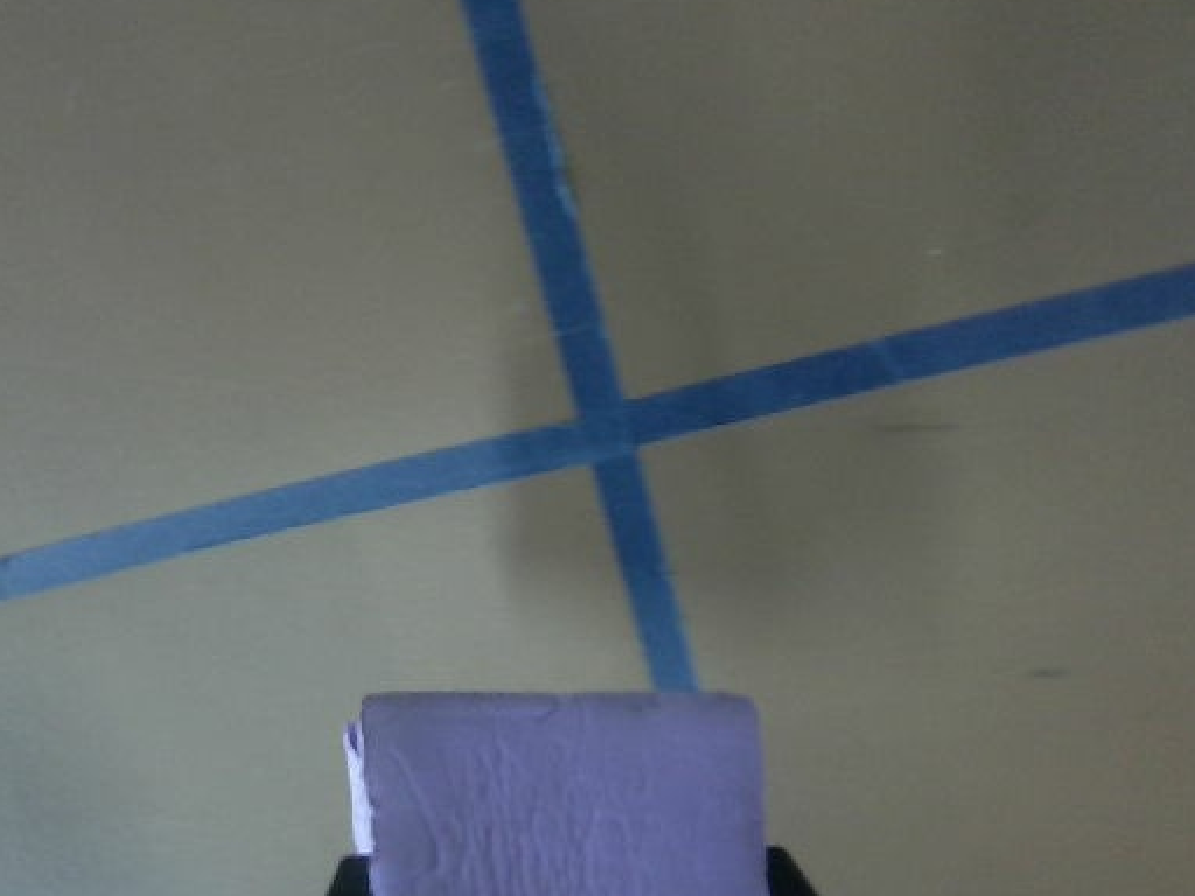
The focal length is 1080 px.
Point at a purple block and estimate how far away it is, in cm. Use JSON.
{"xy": [570, 885], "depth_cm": 14.8}
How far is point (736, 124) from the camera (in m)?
0.19
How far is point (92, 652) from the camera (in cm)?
25.1
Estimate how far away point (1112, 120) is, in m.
0.19
